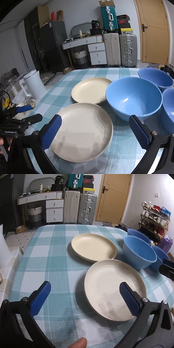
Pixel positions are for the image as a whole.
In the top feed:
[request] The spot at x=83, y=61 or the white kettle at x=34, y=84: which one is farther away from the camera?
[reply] The spot at x=83, y=61
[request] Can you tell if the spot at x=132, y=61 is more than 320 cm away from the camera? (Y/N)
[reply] N
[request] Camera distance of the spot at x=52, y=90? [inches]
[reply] 18.2 in
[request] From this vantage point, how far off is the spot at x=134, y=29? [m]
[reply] 1.659 m
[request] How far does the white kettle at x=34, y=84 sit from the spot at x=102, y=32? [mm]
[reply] 1762 mm
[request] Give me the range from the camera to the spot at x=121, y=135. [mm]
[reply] 201 mm
